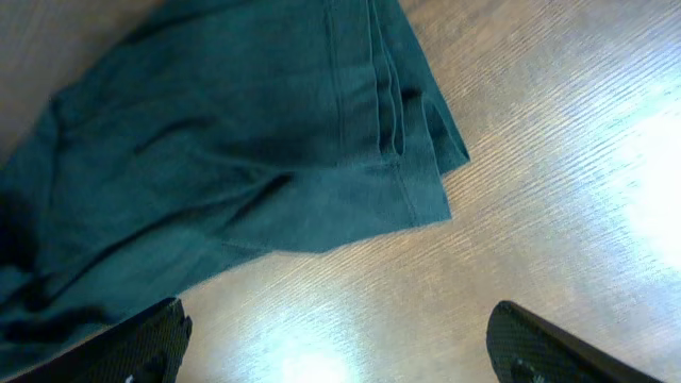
### How far am I from the fabric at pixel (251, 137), measured at the fingertips in centimeters? Reply in plain English.
I estimate 15.1 cm.

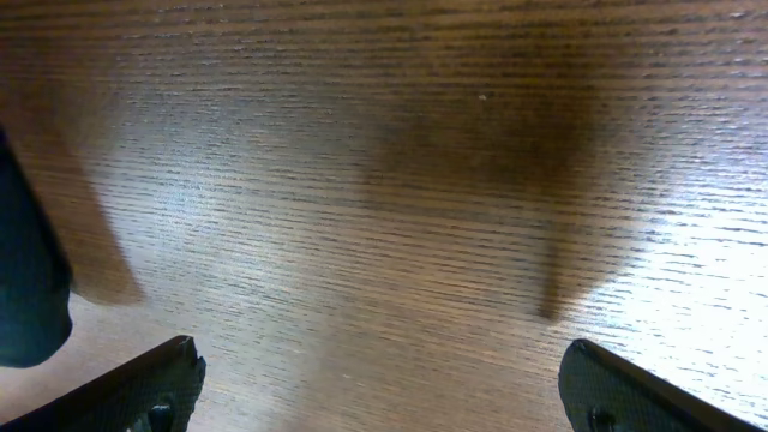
### How far am I from the dark fabric at pixel (36, 275), measured at the fingertips in centimeters? Reply in plain English.
I estimate 15.1 cm.

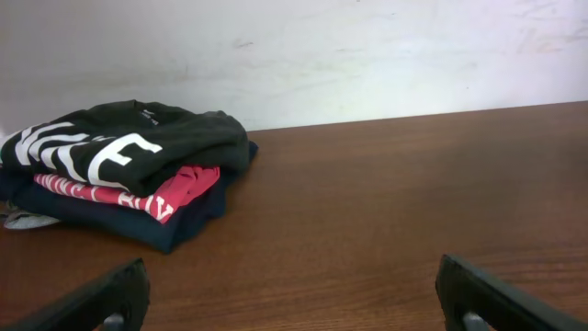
### How far am I from the dark fabric at pixel (125, 222), measured at the fingertips in centimeters? Reply in plain English.
I estimate 30.3 cm.

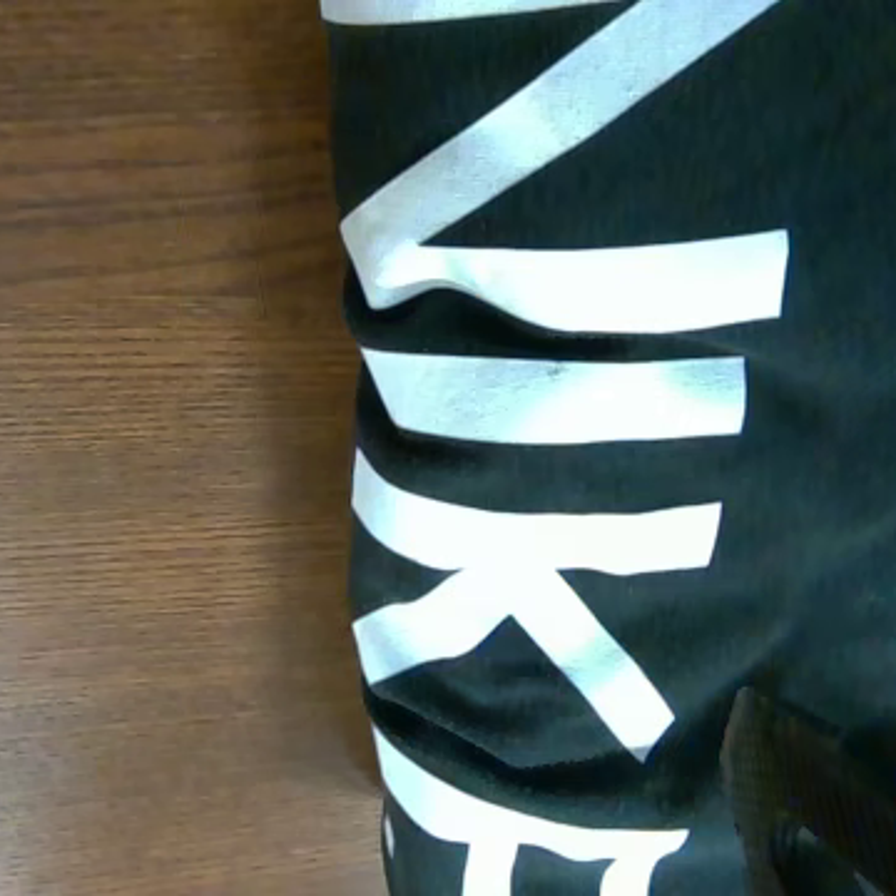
### How far am I from the garment at pixel (737, 222), measured at the fingertips in centimeters? Reply in plain English.
I estimate 10.0 cm.

